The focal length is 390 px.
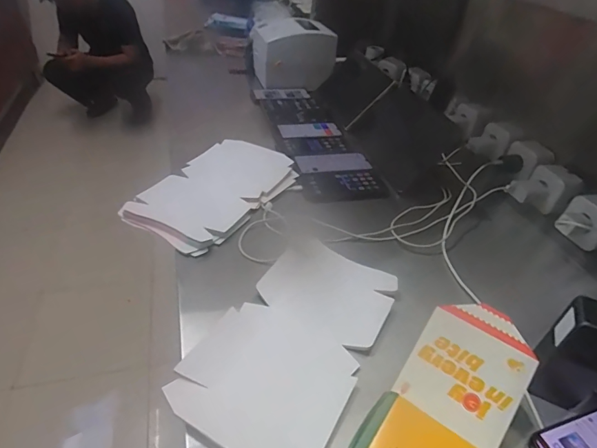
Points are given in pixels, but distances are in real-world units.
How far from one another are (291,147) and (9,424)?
45.57 inches

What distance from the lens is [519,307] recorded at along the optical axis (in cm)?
76.7

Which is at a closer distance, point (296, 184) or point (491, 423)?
point (491, 423)

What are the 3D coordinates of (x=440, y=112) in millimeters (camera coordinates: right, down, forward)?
(397, -313, 1101)

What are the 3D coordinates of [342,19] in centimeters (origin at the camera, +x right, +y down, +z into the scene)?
(15.5, -71.5, 137.9)

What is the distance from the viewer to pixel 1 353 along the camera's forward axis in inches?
53.16

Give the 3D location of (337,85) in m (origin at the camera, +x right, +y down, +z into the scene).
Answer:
(0.120, -0.425, 1.213)

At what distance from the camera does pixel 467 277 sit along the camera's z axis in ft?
2.836

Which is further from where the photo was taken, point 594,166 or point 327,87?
point 327,87

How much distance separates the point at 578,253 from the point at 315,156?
0.544 metres

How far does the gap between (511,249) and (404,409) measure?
0.587m

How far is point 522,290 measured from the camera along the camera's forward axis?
2.533ft

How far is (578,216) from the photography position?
0.710 metres

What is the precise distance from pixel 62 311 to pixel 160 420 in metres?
0.647

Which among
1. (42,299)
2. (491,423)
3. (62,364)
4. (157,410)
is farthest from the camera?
(42,299)

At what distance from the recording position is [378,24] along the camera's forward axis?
138.7cm

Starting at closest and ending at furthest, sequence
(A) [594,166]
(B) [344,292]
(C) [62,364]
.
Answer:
(B) [344,292] → (A) [594,166] → (C) [62,364]

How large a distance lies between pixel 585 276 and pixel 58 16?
8.822 ft

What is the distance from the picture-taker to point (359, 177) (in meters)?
0.822

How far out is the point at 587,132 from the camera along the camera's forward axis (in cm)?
79.0

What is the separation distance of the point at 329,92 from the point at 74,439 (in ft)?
3.455

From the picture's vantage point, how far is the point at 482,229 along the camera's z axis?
88.9 centimetres

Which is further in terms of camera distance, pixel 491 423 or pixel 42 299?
pixel 42 299
